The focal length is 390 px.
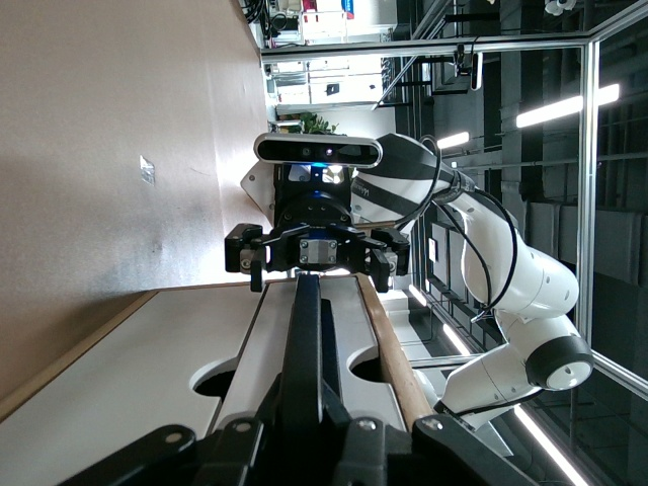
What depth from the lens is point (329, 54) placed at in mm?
1347

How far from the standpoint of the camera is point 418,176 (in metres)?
0.467

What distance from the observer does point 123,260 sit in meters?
0.329

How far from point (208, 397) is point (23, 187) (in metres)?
0.160

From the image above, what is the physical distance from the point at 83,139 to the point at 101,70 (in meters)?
0.072

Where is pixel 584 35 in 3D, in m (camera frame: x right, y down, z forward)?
(0.898, -0.738, 1.359)

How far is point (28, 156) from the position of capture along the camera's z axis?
229 millimetres

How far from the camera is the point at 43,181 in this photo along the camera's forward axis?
23.9cm

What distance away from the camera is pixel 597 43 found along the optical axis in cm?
141.4

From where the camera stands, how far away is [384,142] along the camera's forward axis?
44.6 centimetres

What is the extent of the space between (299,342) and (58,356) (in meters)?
0.181

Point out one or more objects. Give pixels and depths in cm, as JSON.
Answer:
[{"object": "bar", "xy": [316, 400], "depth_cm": 12.7}]

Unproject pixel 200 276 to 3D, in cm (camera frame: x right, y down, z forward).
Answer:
(-17.2, 4.0, 53.3)

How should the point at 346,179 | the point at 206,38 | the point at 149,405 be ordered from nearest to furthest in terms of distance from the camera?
the point at 149,405 < the point at 346,179 < the point at 206,38

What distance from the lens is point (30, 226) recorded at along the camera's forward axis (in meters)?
0.226

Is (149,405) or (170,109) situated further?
(170,109)

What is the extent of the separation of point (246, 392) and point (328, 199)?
0.185m

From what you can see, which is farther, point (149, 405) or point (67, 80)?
point (67, 80)
